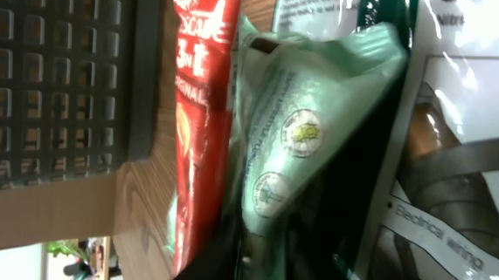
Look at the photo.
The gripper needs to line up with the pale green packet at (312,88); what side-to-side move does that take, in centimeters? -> Right by 1.3 centimeters.
